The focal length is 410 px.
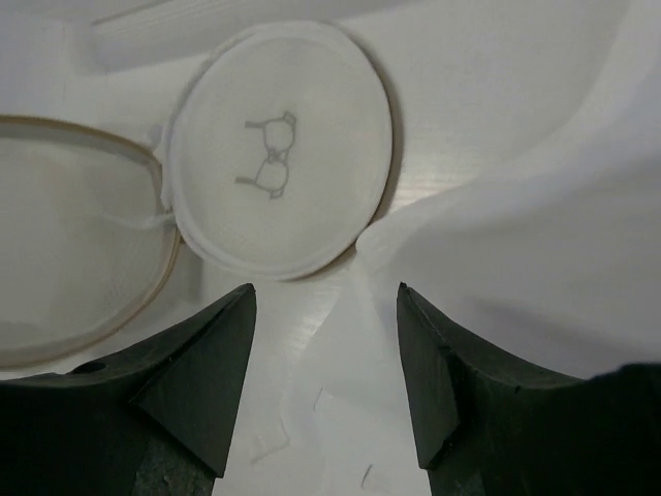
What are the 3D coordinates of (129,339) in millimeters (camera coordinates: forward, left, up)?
(337, 175, -78)

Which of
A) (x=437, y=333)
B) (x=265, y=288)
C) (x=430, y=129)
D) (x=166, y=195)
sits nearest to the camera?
(x=437, y=333)

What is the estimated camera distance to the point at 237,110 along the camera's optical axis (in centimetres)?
28.2

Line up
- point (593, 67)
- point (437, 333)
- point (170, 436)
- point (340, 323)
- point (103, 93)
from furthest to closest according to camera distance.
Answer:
point (103, 93) → point (340, 323) → point (593, 67) → point (437, 333) → point (170, 436)

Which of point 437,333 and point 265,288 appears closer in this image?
point 437,333

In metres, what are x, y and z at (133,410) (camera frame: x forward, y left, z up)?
(0.063, 0.032, -0.026)

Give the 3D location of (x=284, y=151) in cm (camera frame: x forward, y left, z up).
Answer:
(26.3, 3.5, 6.1)

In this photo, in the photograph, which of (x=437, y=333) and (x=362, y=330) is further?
(x=362, y=330)

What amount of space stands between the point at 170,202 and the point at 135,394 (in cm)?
27.3

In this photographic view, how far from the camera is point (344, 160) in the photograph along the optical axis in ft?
0.795

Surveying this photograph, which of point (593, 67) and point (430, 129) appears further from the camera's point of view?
point (430, 129)

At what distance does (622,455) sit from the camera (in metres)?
0.035

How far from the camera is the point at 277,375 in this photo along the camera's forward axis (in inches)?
10.43

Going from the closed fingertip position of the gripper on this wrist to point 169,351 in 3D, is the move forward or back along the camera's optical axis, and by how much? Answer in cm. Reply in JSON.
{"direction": "back", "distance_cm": 6.4}

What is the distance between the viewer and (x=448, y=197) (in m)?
0.214

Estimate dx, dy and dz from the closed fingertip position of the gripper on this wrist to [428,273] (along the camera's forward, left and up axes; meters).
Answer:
(0.069, -0.053, 0.004)

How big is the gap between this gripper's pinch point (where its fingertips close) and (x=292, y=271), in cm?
11.1

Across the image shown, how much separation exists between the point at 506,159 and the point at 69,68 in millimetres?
404

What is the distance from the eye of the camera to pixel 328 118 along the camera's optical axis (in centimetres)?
24.8

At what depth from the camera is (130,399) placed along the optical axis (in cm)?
6.2

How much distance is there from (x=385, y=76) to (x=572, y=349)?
0.172 m

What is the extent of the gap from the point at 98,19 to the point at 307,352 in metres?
0.343

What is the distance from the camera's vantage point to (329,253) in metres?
0.246

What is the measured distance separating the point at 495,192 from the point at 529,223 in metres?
0.022

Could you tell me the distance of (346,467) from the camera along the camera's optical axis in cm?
24.1

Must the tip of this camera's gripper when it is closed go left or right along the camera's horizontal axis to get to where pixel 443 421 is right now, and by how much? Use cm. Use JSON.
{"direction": "right", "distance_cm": 2.6}

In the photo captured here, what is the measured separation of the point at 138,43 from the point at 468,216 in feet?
0.999
